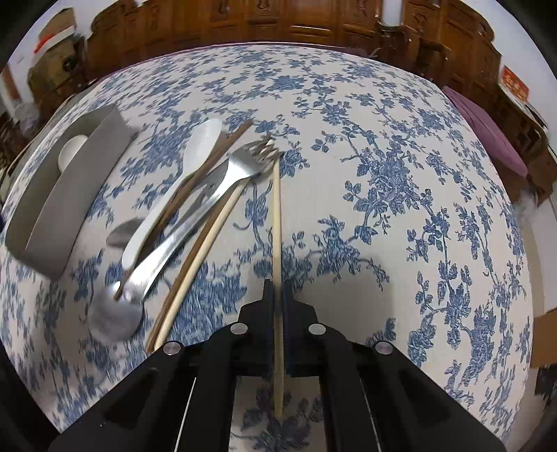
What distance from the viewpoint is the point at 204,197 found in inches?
6.32

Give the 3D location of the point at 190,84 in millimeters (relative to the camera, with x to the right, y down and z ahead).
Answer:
(-145, -251, 271)

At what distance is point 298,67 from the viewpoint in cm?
29.3

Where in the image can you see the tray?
(66, 188)

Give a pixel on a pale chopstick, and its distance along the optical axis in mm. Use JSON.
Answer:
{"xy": [277, 222], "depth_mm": 149}

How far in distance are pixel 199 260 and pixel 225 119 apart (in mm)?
164

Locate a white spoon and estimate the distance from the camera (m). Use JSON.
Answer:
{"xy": [198, 146], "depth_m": 0.187}

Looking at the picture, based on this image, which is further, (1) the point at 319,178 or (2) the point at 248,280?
(1) the point at 319,178

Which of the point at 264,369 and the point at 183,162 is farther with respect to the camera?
the point at 183,162

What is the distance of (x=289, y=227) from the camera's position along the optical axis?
0.488ft

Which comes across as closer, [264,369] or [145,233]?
[264,369]

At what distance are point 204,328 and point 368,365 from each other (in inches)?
3.77

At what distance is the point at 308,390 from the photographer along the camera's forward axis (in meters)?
0.10

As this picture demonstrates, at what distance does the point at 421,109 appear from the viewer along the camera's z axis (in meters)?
0.25

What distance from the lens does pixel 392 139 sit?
0.20 meters

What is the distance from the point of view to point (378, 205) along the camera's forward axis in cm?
15.8

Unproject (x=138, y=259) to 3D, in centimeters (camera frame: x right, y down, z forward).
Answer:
(-10.2, 1.9, 13.3)

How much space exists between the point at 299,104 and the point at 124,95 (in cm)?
37.9

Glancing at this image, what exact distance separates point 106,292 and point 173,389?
0.12 m

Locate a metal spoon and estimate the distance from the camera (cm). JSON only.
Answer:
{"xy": [115, 314], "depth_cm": 11.6}

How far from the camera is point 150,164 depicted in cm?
18.1

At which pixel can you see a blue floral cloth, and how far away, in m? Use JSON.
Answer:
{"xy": [400, 191], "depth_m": 0.165}

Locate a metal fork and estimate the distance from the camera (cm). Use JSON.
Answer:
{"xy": [222, 184], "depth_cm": 15.6}
